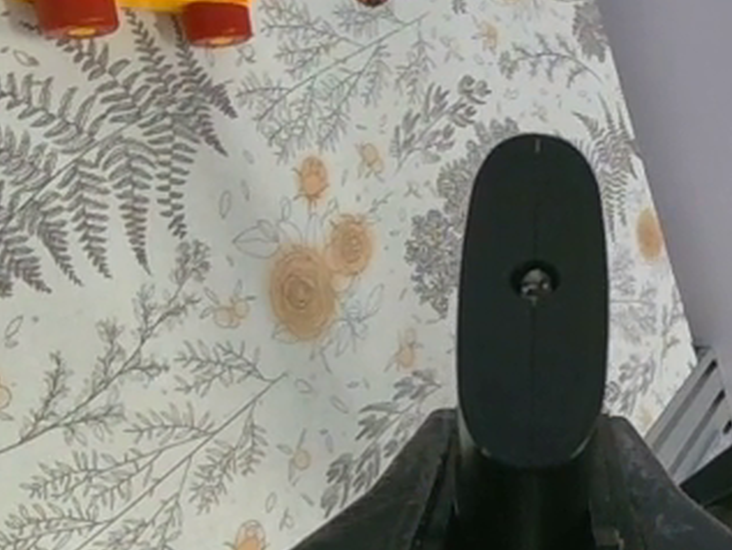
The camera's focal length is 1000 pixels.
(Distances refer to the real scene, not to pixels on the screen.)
Input: Find the distance between pixel (340, 296) and pixel (428, 10).
Output: 18.5 cm.
Input: Depth of pixel (673, 440) from the viewer?
Output: 74.7 cm.
Input: Say whether pixel (305, 410) sits closer to the lens than pixel (543, 467) does. True or false?
Output: False.
Input: How far away from the viewer does pixel (294, 181) sit?
Output: 48.5 cm.
Input: depth check: pixel (340, 296) vs pixel (428, 10), which is farther
Output: Pixel (428, 10).
Input: Compute the depth of pixel (555, 232) in camera coordinates.
Output: 9.8 cm.
